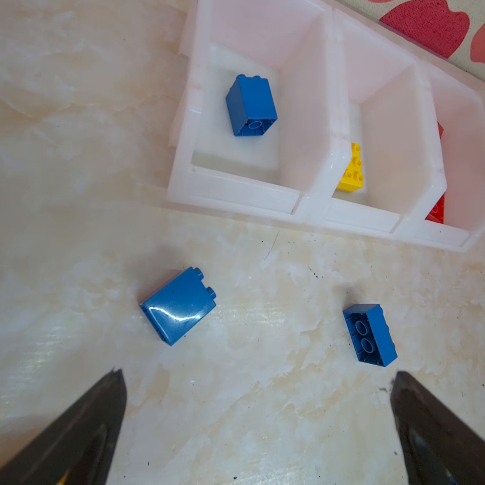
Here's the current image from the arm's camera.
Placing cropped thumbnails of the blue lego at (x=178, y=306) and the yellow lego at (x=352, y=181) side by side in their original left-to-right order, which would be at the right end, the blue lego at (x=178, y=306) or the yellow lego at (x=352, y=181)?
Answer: the yellow lego
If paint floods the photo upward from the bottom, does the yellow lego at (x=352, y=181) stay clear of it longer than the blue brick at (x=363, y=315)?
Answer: yes
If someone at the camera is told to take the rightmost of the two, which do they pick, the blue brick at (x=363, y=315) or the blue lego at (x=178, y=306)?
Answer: the blue brick
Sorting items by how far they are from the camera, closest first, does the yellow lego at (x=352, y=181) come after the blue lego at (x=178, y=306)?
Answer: yes
